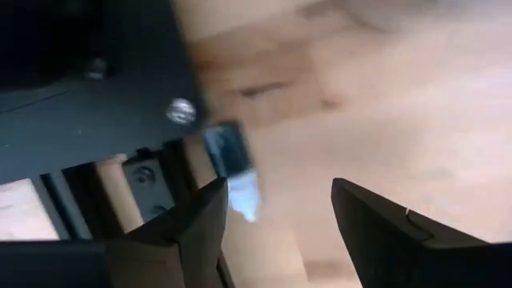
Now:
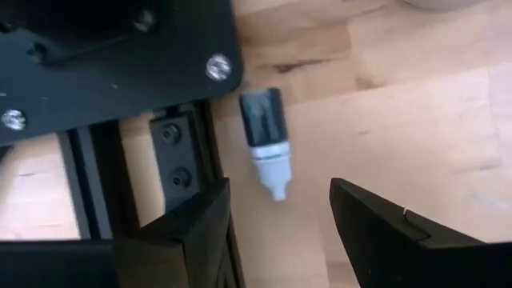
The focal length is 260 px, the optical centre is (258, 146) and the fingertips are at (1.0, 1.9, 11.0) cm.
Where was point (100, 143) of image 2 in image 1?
[76, 183]
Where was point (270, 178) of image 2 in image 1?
[240, 203]
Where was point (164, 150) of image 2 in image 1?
[140, 191]
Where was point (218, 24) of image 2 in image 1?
[173, 65]
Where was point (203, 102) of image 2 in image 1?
[173, 141]
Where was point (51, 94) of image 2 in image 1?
[13, 143]
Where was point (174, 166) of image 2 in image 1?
[152, 205]
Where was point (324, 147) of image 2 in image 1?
[291, 169]
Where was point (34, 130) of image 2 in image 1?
[1, 176]
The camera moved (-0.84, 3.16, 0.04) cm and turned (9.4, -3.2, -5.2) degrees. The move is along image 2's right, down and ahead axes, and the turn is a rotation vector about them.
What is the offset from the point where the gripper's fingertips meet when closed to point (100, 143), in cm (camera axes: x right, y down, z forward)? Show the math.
In image 1: (76, 183)
Lens distortion: small
With the camera's turn undone = (76, 183) rotated by (-9.4, 3.2, 5.2) degrees = (87, 209)
Disparity in y = 209 - 143 = 66 px
Pixels from centre = 209 - 146 = 63 px
Depth = (focal length × move down - pixels from centre × move ahead) / disparity = (260 × 3.16 - 63 × 0.04) / 66 = (821.6 - 2.52) / 66 = 819.08 / 66 = 12.4 cm
Right of the camera = (x - centre x) × depth / focal length = (100 - 258) × 12.4 / 260 = -7.5 cm
Down from the camera = (y - centre y) × depth / focal length = (143 - 146) × 12.4 / 260 = -0.1 cm
Offset = (right, down, depth) - fingertips = (-7.5, -0.1, 12.4) - (1.0, 1.9, 11.0) = (-8.5, -2.0, 1.4) cm
If I closed now, would that point be between the fingertips? no
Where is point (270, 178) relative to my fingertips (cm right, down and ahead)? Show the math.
In image 1: (240, 203)
Lens distortion: small
With the camera's turn undone = (240, 203) rotated by (-9.4, 3.2, 5.2) degrees = (247, 248)
Disparity in y = 248 - 178 = 70 px
Pixels from centre = 248 - 146 = 102 px
Depth = (focal length × move down - pixels from centre × move ahead) / disparity = (260 × 3.16 - 102 × 0.04) / 70 = (821.6 - 4.08) / 70 = 817.52 / 70 = 11.7 cm
Right of the camera = (x - centre x) × depth / focal length = (270 - 258) × 11.7 / 260 = 0.5 cm
Down from the camera = (y - centre y) × depth / focal length = (178 - 146) × 11.7 / 260 = 1.4 cm
Offset = (right, down, depth) - fingertips = (0.5, 1.4, 11.7) - (1.0, 1.9, 11.0) = (-0.5, -0.5, 0.7) cm
If I closed now, would that point be between the fingertips? maybe
